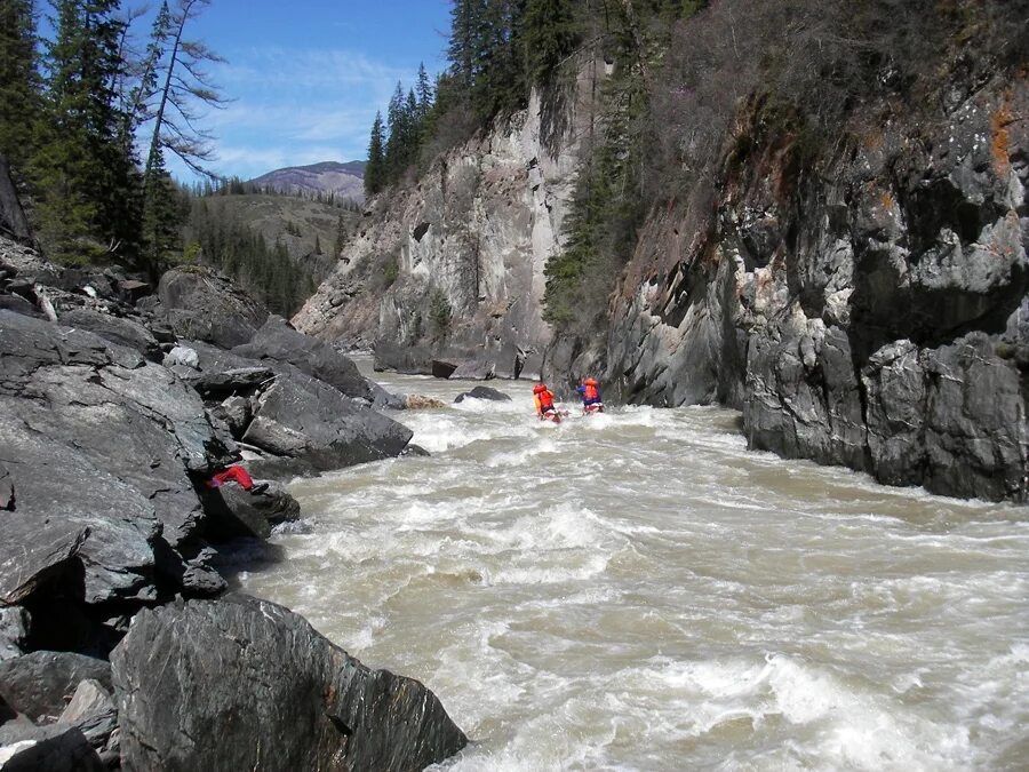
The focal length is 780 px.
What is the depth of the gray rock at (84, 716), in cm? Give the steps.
Endpoints: (95, 679), (66, 725)
Physical size ≈ 25.8 cm
Apparent size = sqrt((95 - 66)^2 + (725 - 679)^2) = 54 px
Depth = focal length * physical size / apparent size = 780 * 25.8 / 54 = 372.7 cm
